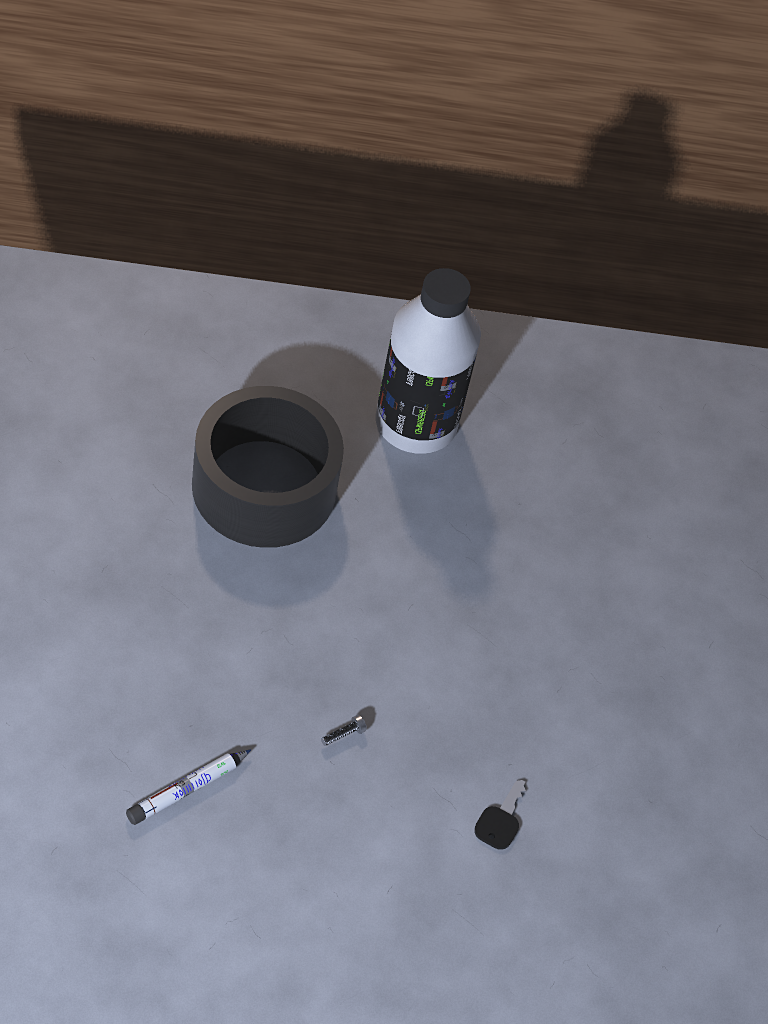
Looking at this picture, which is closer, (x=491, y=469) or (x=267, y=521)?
(x=267, y=521)

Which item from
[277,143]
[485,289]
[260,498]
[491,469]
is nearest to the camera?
[260,498]

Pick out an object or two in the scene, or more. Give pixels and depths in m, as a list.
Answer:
- pen (184, 787): 1.209 m
- bolt (345, 730): 1.247 m

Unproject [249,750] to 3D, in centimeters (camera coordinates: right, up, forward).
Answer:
(-8.1, -14.4, 123.3)

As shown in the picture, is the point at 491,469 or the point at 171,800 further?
the point at 491,469

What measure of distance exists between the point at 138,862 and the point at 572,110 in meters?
0.825

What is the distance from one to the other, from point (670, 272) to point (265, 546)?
70.2cm

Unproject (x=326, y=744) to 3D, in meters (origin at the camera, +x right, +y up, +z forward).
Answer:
(-0.035, -0.141, 1.241)

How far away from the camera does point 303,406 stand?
1333 mm

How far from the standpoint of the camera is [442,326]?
1293 millimetres

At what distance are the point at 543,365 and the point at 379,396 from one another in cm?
13.4

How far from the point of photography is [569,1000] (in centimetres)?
117.4

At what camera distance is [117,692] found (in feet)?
4.104

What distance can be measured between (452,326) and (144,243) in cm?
67.9

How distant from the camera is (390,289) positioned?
1.933 metres

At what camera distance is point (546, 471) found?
138.8 cm

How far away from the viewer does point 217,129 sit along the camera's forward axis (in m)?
1.778

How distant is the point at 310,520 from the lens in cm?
131.7
